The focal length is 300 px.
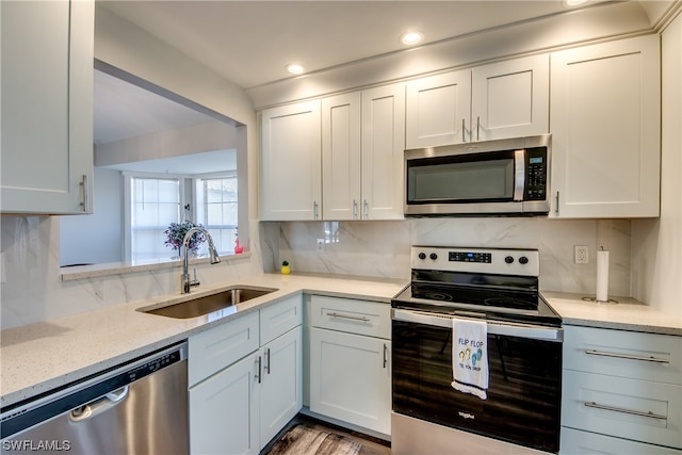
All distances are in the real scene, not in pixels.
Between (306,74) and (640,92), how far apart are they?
193 cm

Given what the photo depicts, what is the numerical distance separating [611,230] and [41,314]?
2.95 meters

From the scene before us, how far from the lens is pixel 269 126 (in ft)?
8.05

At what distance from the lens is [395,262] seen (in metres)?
2.33

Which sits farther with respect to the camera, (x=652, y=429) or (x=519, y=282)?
(x=519, y=282)

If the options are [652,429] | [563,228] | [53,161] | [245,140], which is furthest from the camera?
[245,140]

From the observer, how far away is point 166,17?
61.9 inches

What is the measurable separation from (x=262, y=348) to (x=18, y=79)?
1445mm

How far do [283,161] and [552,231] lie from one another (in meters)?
1.93

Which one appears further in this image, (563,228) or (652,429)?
(563,228)

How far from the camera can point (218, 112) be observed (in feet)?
7.14

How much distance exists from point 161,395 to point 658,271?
231 cm

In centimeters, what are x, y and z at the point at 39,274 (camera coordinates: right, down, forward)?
(-128, 20, 129)

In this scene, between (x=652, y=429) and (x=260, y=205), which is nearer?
(x=652, y=429)

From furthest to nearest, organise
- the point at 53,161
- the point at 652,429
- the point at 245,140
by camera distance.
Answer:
the point at 245,140 → the point at 652,429 → the point at 53,161

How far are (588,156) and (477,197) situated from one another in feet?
1.88

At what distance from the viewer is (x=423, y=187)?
1.92 meters

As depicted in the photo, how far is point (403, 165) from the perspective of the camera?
78.3 inches

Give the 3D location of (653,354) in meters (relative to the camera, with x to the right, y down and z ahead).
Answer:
(1.33, 0.54, 1.29)

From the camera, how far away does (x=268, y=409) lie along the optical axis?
1.69 meters

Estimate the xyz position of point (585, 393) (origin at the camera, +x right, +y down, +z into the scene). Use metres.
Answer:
(1.12, 0.76, 1.39)

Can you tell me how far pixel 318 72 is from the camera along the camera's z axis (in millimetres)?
2158

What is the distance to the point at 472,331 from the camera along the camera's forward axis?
1.46m
